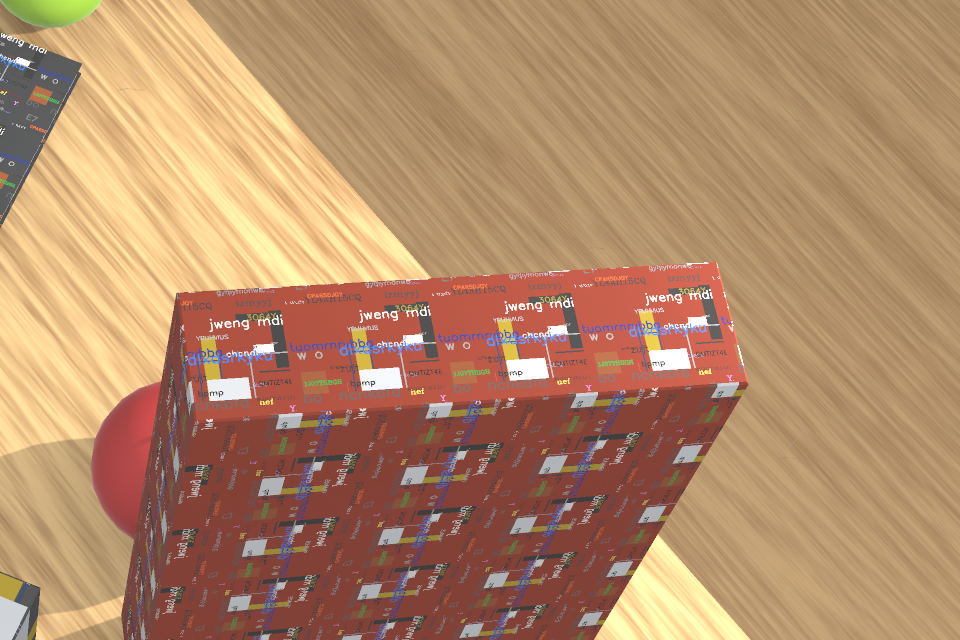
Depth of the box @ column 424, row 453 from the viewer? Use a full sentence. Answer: Relative to the camera, the box @ column 424, row 453 sits at a depth of 0.86 meters.
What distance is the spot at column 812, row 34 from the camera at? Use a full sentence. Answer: Looking through the camera, the spot at column 812, row 34 is about 2.54 meters away.
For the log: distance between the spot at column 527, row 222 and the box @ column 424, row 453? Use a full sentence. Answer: The vector from the spot at column 527, row 222 to the box @ column 424, row 453 has a length of 1.50 meters.
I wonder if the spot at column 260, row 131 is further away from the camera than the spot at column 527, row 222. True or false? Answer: False.
